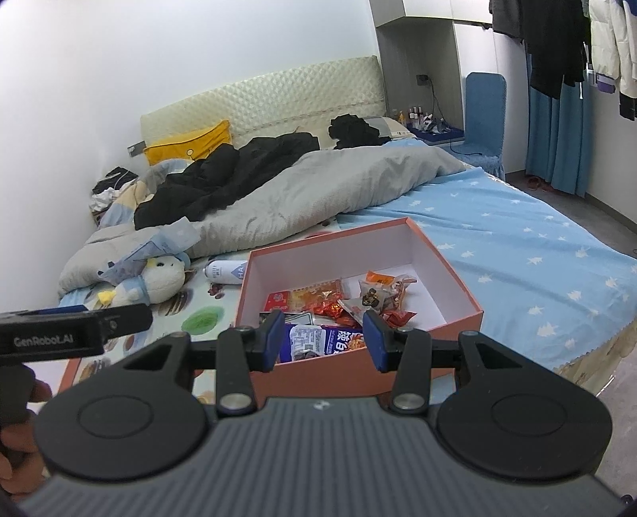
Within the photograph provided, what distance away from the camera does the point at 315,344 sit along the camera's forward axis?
419 mm

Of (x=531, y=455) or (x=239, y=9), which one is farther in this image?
(x=239, y=9)

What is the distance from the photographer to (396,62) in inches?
74.03

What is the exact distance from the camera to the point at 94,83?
5.013 feet

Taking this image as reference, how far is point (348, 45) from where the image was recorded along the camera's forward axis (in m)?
1.816

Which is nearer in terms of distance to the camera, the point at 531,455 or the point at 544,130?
the point at 531,455

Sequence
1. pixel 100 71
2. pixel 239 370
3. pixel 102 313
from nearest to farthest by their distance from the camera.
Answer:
pixel 239 370 → pixel 102 313 → pixel 100 71

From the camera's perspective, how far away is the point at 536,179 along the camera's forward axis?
2.014 meters

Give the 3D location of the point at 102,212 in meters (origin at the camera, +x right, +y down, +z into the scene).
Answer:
(-1.549, -0.235, 1.649)

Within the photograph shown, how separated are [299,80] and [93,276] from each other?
69.85 inches

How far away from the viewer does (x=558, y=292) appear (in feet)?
1.457

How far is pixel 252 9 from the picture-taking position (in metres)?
1.569

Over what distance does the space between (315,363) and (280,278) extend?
0.315 m

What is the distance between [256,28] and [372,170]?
1.656 metres

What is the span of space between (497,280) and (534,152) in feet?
7.128

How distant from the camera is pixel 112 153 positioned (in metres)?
1.863

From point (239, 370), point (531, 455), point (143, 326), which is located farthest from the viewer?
point (143, 326)

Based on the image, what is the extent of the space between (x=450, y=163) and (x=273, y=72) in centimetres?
151.3

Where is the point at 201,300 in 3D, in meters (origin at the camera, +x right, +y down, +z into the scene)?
(-0.299, 0.132, 0.677)

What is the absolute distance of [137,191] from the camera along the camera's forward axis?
1414 millimetres

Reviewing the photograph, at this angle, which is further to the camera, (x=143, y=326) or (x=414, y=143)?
(x=414, y=143)

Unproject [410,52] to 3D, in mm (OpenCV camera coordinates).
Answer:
(671, -1483, 1839)

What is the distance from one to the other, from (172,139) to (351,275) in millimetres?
1805
